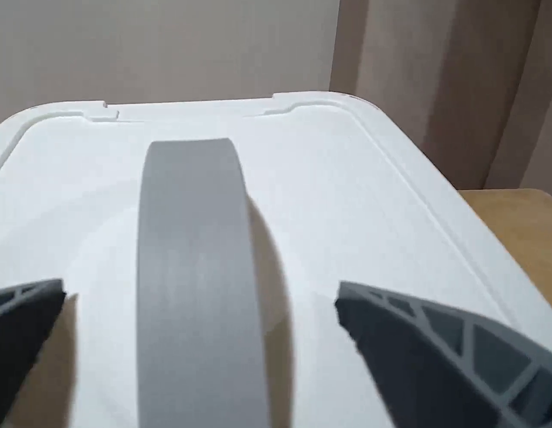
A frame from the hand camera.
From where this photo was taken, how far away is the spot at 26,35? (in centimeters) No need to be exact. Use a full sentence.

Along the camera's viewing axis, the spot at 26,35 is 117 centimeters out.

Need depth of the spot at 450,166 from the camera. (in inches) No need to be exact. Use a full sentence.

The camera is separated from the spot at 450,166 by 71 inches.

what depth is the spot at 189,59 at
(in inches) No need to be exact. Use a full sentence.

In this image, the depth of the spot at 189,59 is roughly 45 inches.

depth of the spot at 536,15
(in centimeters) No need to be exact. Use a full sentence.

From the viewpoint of this photo, the spot at 536,15 is 146 centimeters away.

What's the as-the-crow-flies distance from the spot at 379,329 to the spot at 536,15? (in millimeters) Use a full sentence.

Measured point to point, the spot at 379,329 and the spot at 536,15 are 1804 millimeters apart.

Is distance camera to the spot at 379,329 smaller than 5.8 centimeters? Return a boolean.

False

